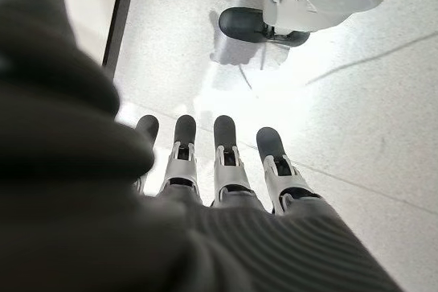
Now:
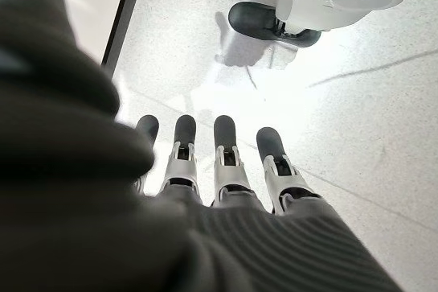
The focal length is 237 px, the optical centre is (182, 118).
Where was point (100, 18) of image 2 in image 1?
[94, 36]
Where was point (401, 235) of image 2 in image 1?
[409, 222]
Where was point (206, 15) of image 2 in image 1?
[197, 23]
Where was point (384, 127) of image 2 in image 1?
[381, 117]
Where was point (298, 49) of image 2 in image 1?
[290, 48]
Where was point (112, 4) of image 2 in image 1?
[104, 22]
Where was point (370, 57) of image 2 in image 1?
[361, 50]
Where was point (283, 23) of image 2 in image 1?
[271, 27]
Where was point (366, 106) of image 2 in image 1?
[362, 98]
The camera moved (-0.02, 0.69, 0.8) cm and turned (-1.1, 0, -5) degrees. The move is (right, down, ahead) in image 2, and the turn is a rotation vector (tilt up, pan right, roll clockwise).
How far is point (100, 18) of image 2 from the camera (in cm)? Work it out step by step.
In image 1: (94, 36)
Lens distortion: small
With the camera's turn undone = (94, 36) rotated by (1.1, 0, 5) degrees = (101, 23)
Shift in y = 23 − 18 = 5 px, too small to triangulate
Depth by eye ≈ 46.0 cm
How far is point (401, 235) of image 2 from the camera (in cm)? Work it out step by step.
In image 1: (409, 222)
Lens distortion: small
With the camera's turn undone = (409, 222) rotated by (1.1, 0, 5) degrees = (397, 236)
Shift in x = 397 − 401 = -4 px, too small to triangulate
Depth by eye ≈ 50.9 cm
